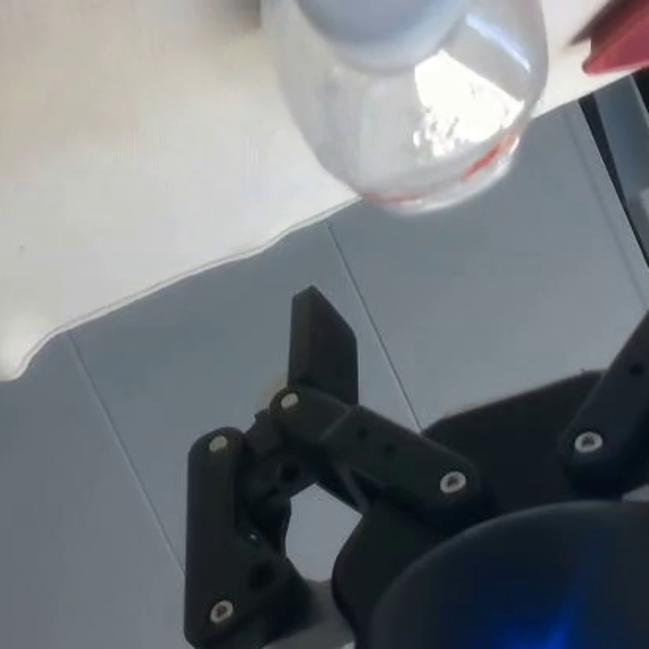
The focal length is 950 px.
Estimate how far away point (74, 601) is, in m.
1.22
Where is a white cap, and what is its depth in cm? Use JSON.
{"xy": [373, 32], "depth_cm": 16.6}
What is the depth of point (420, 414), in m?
1.28
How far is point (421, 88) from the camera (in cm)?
20.0
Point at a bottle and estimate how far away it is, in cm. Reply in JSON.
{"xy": [412, 95], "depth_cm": 20.2}
